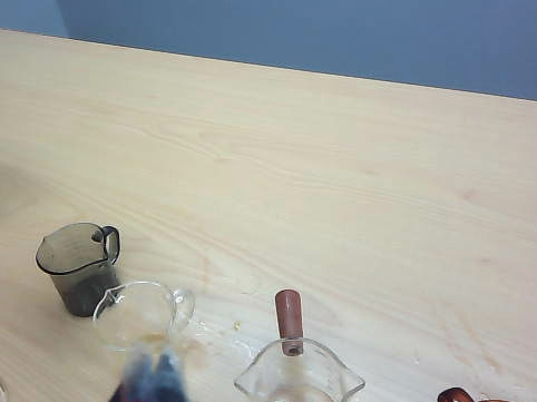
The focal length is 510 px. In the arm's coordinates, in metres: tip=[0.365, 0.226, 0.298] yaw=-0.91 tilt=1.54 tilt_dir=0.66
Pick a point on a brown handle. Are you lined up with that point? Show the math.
Brown handle: pixel (289, 309)
Going straight down, the gripper lands: below the picture
Gap right in the picture ≈ 0.038 m
Gap up in the picture ≈ 0.187 m
Picture right, in the arm's axes = (cos(yaw), sin(yaw)) = (cos(-0.91), sin(-0.91)) = (0.614, -0.790)
Picture up, in the arm's axes = (-sin(yaw), cos(yaw)) = (0.790, 0.614)
Move = gap right * picture right + gap up * picture up = 0.038 * (0.614, -0.790) + 0.187 * (0.790, 0.614) = (0.171, 0.085) m
Goal = tip + move = (0.365, 0.226) + (0.171, 0.085) = (0.536, 0.311) m
Distance to move = sqrt(0.171^2 + 0.085^2) = 0.191 m
Lined up (within 0.02 m)? 0.191 >= 0.02, so no
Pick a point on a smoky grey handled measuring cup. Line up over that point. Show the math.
Smoky grey handled measuring cup: pixel (78, 255)
Going straight down, the gripper lands: below the picture
Gap right in the picture ≈ -0.134 m
Gap up in the picture ≈ 0.265 m
Picture right, in the arm's axes = (cos(yaw), sin(yaw)) = (cos(-0.91), sin(-0.91)) = (0.614, -0.790)
Picture up, in the arm's axes = (-sin(yaw), cos(yaw)) = (0.790, 0.614)
Move = gap right * picture right + gap up * picture up = -0.134 * (0.614, -0.790) + 0.265 * (0.790, 0.614) = (0.127, 0.269) m
Goal = tip + move = (0.365, 0.226) + (0.127, 0.269) = (0.492, 0.495) m
Distance to move = sqrt(0.127^2 + 0.269^2) = 0.297 m
Already lined up (within 0.02 m)? 0.297 >= 0.02, so no
